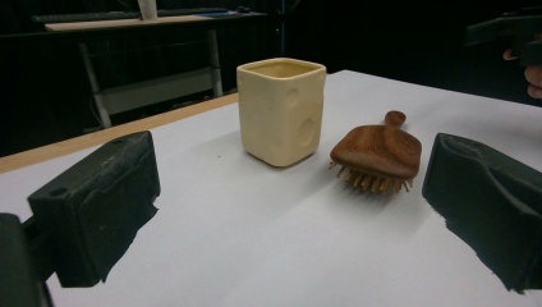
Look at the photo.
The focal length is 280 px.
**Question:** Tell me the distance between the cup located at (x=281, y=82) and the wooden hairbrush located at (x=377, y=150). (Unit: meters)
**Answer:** ~0.114m

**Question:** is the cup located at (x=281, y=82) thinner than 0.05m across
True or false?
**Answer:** false

